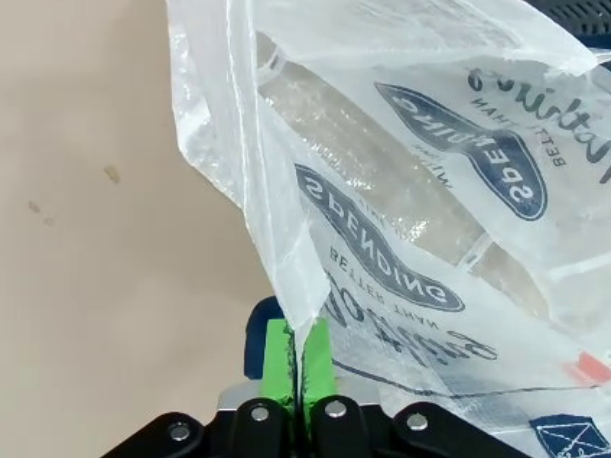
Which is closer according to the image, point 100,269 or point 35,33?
point 35,33

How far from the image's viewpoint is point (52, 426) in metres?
0.367

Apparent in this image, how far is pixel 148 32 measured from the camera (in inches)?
12.23

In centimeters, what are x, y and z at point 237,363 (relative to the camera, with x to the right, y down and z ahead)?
(-5.2, 10.3, 39.0)

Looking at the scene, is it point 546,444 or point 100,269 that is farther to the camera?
point 100,269

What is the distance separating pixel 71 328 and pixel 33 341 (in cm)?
3.3

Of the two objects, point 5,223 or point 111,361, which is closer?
point 5,223

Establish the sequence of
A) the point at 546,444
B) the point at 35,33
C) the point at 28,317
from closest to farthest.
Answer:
the point at 546,444 → the point at 35,33 → the point at 28,317

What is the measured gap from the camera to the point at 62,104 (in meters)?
0.309

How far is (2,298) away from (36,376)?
6.7 cm

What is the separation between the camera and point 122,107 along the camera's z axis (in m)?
0.320

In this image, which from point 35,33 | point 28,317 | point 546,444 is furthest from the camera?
point 28,317

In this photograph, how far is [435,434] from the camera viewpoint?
9.6 cm

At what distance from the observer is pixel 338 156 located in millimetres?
340

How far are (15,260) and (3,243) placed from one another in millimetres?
15

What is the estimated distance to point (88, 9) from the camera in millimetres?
296

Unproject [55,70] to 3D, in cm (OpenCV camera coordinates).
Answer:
(-16.2, -10.1, 30.2)

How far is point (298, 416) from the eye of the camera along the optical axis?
114 mm

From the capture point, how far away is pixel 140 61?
315 millimetres

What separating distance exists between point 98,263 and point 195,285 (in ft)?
0.230

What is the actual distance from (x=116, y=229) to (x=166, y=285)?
0.176 ft

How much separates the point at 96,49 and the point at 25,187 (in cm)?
10.2

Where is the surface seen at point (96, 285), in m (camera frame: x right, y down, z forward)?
(-0.147, 0.040, 0.348)
